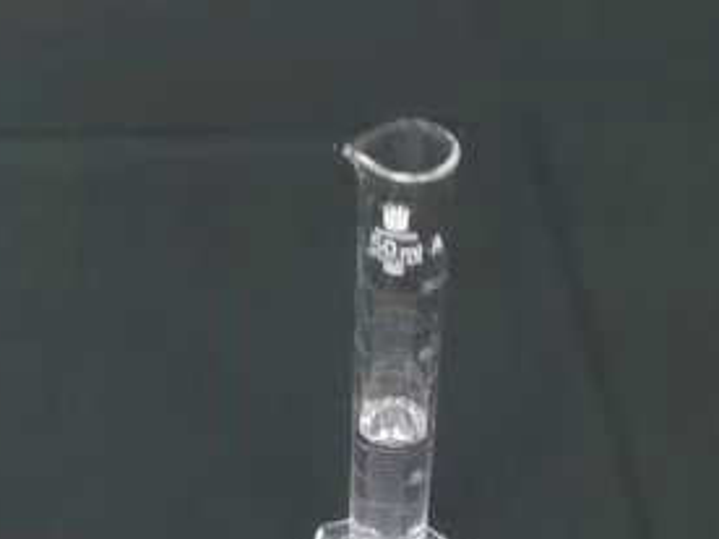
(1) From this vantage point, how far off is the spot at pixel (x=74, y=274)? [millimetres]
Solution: ~679 millimetres
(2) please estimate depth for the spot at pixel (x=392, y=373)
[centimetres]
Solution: ~47.5 centimetres
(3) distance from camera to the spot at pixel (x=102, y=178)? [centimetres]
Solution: ~72.9 centimetres
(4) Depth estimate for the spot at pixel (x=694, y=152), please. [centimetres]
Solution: ~75.4 centimetres
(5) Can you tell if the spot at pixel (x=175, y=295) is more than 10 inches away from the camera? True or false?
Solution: true
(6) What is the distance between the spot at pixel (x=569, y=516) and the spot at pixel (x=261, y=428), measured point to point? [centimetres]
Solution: ~12.2 centimetres
